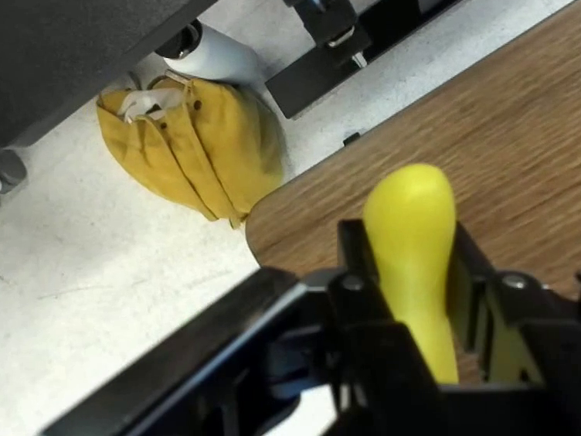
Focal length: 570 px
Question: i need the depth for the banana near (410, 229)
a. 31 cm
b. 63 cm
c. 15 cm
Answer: c.

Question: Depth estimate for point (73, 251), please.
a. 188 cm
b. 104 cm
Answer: b.

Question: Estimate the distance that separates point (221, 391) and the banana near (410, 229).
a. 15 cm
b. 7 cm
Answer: b.

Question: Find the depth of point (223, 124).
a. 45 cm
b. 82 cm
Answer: b.

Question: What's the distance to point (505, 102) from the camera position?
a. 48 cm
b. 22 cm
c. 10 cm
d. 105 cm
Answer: b.

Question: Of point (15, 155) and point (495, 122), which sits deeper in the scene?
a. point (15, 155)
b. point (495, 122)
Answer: a.

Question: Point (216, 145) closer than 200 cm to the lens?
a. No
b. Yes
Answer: b.

